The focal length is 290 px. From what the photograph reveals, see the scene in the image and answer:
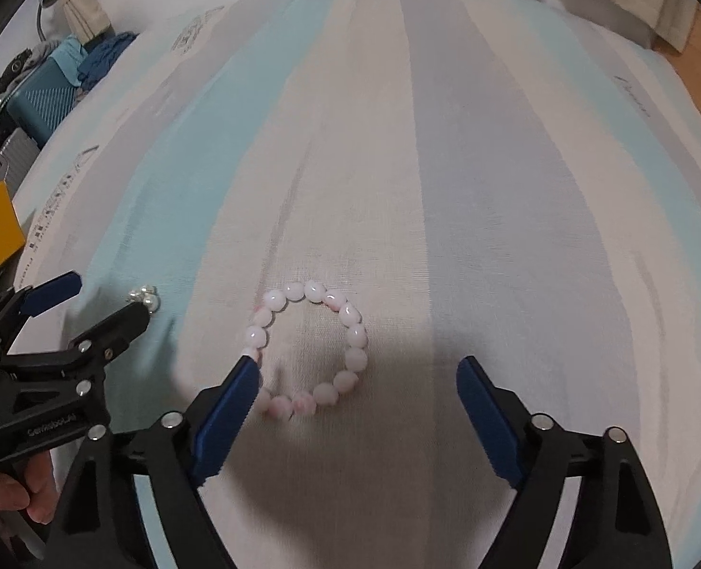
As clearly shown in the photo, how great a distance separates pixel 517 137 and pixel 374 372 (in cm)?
23.7

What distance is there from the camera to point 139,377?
14.8cm

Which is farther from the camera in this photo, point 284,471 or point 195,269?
point 195,269

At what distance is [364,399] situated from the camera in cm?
13.7

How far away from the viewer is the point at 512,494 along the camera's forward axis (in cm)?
10.7

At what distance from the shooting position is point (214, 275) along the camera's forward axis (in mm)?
174

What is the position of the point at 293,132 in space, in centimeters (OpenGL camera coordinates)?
(-5.1, 13.4, -23.0)

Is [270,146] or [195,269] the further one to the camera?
[270,146]

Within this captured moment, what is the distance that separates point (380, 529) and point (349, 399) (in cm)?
7.3

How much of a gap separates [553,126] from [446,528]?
354mm

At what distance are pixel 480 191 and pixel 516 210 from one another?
30 mm

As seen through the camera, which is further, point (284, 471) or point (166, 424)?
point (284, 471)

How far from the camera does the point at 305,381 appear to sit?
5.59 inches

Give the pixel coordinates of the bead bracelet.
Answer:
[310, 351]

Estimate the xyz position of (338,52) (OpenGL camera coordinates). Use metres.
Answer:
(-0.019, 0.315, -0.306)

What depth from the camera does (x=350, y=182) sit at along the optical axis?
0.197 metres

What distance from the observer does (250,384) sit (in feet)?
0.331

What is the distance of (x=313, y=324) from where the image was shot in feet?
0.507
